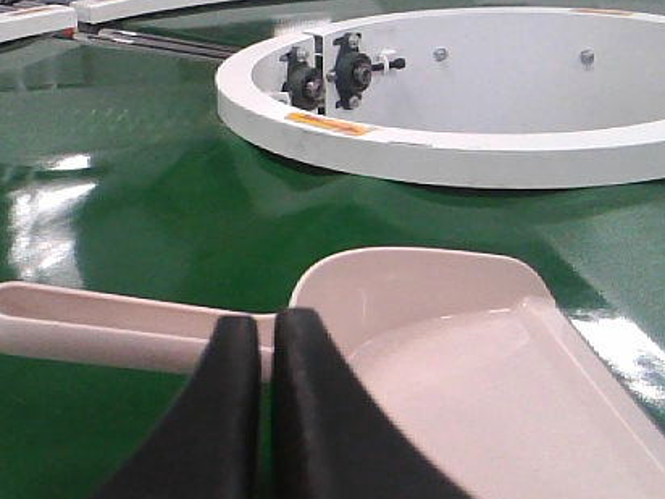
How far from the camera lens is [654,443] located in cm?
36.5

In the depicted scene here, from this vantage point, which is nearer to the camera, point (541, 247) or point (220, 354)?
point (220, 354)

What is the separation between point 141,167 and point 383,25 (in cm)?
54.0

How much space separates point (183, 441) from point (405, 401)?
0.309m

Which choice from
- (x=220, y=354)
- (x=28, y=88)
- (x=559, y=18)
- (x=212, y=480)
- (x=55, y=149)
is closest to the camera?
(x=212, y=480)

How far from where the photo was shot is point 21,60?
1.115 meters

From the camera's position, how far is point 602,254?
53.6cm

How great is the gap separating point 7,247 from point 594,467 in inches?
15.82

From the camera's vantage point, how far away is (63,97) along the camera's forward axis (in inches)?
35.95

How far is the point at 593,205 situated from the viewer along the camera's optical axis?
60.1 cm

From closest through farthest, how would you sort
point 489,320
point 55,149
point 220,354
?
point 220,354, point 489,320, point 55,149

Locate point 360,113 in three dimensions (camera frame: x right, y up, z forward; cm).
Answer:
(4.0, 19.1, 112.0)

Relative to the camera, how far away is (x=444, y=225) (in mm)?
578

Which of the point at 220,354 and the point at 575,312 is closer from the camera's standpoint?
the point at 220,354

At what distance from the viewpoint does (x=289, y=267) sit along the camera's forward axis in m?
0.527

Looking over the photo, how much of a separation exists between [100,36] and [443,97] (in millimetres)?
566

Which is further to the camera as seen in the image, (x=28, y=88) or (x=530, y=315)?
(x=28, y=88)

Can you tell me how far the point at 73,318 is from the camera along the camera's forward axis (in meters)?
0.311

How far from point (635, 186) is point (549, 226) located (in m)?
0.104

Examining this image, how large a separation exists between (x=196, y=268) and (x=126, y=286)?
1.85 inches

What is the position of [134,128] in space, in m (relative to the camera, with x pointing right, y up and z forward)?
(-0.203, 0.123, 0.796)

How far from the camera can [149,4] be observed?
1.420 m

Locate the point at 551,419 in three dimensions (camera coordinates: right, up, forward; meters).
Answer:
(0.097, -0.075, 0.380)
